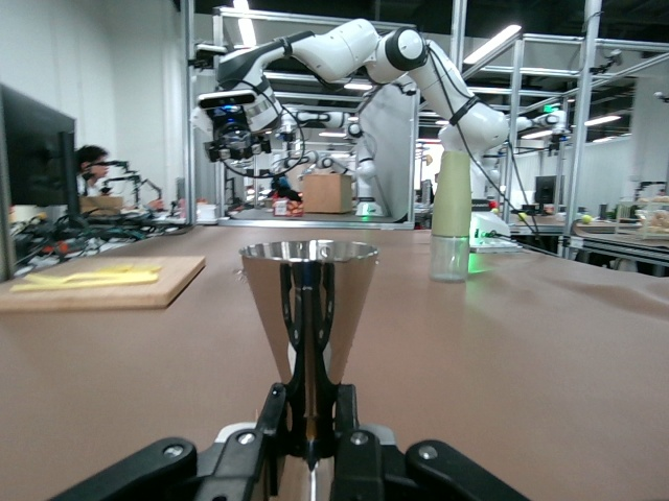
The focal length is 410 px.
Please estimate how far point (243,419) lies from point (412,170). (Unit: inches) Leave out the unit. 94.3
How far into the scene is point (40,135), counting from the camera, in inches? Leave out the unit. 47.6
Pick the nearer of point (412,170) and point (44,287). point (44,287)
